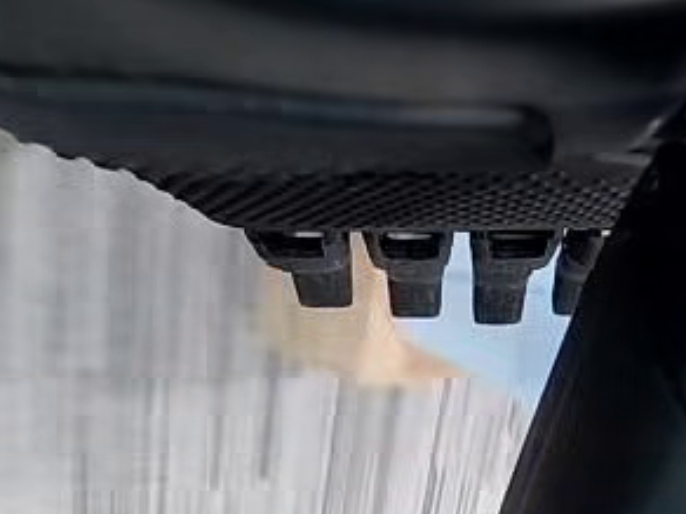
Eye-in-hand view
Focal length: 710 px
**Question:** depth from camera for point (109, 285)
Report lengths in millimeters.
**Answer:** 721 millimeters

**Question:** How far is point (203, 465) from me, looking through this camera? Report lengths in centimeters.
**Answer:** 85 centimeters

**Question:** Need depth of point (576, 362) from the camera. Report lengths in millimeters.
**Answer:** 63 millimeters

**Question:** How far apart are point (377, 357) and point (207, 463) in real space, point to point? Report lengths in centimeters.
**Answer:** 27 centimeters

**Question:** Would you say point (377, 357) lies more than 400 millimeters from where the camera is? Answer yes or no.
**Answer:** yes

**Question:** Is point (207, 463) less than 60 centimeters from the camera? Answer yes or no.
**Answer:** no

